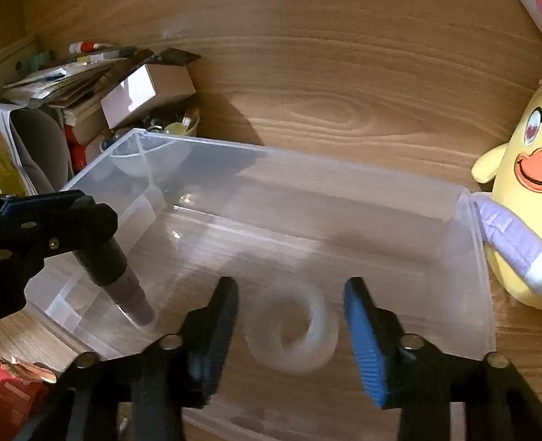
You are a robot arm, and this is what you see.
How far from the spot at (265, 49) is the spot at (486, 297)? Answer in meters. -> about 0.26 meters
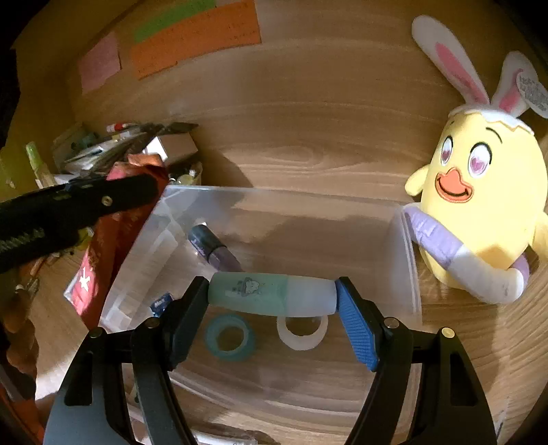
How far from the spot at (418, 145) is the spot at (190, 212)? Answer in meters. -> about 0.29 meters
